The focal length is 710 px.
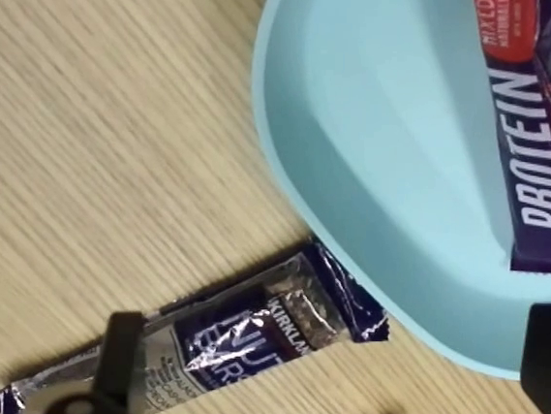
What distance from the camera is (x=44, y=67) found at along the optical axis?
0.238 metres

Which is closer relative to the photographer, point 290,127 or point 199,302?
point 290,127

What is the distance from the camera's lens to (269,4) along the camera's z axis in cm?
20.8

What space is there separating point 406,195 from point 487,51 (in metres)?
0.067

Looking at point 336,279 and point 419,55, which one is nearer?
point 419,55

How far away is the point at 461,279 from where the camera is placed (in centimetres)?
27.0

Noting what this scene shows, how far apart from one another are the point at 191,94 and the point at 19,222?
0.086 metres

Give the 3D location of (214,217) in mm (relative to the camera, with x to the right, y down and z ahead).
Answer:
(-23, 4, 265)

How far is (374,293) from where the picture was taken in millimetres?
240

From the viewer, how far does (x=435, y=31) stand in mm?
232

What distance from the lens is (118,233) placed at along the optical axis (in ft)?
0.880

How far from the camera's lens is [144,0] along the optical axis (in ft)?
0.749

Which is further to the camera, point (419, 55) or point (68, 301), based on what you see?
point (68, 301)

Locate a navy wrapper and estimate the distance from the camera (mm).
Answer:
(225,341), 272 mm

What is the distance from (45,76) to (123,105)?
1.11 inches

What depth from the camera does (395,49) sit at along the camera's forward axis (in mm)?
235

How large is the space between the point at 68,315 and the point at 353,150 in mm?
135

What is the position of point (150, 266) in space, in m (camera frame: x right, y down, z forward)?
(-0.049, 0.023, 0.275)
